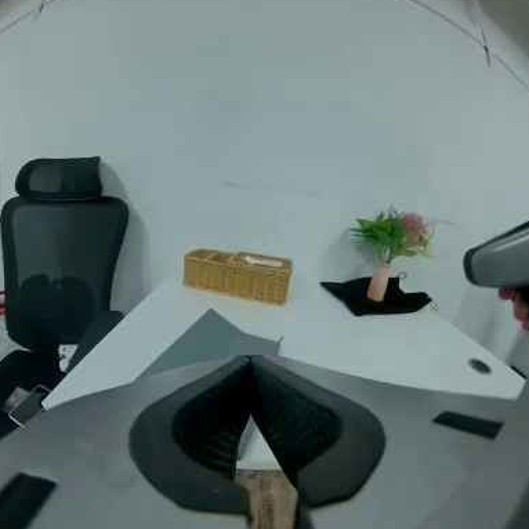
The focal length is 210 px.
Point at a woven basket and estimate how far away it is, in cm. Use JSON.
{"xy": [217, 271], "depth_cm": 55.2}
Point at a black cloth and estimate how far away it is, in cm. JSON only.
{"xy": [352, 293], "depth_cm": 60.6}
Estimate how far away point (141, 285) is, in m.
0.740
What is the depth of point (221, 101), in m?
0.590
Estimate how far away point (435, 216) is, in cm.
65.7
